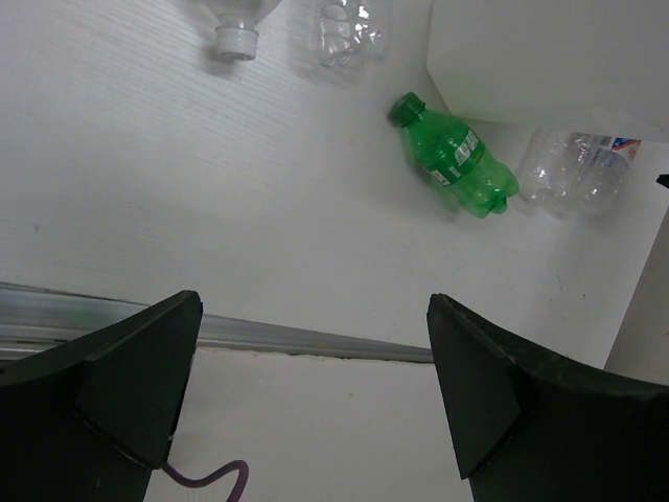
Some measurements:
The depth at the spot at pixel (77, 41) is 0.293 m.
The depth at the spot at pixel (114, 150) is 0.320 m.
Along the camera's viewing axis, the spot at pixel (213, 322) is 0.394 m out.
Looking through the camera, the spot at pixel (304, 129) is about 0.386 m away.
Weighing the spot at pixel (644, 190) against the spot at pixel (189, 127) for camera distance, the nearer is the spot at pixel (189, 127).
The straight-line distance between the spot at pixel (114, 150) and the spot at pixel (77, 41) is 0.078 m.
Measured from the camera, the spot at pixel (49, 213) is 0.312 m away.
A straight line from the spot at pixel (189, 127) to the spot at pixel (304, 129) would be 0.104 m long.
